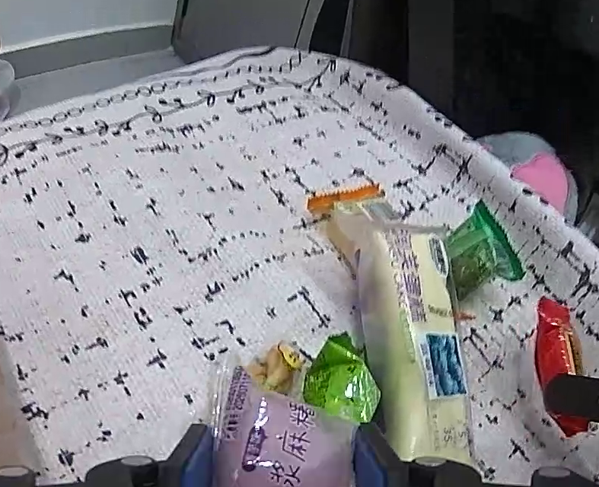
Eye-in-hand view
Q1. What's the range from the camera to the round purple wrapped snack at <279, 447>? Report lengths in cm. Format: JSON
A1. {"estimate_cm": 13.0}

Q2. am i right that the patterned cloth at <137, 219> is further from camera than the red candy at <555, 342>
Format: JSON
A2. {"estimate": true}

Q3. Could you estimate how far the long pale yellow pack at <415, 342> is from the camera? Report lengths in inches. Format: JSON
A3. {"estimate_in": 9.3}

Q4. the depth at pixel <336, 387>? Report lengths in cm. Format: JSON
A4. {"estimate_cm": 22.8}

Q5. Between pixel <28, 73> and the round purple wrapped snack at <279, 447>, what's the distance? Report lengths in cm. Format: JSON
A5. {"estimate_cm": 135.0}

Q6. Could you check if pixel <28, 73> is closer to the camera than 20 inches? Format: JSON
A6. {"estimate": false}

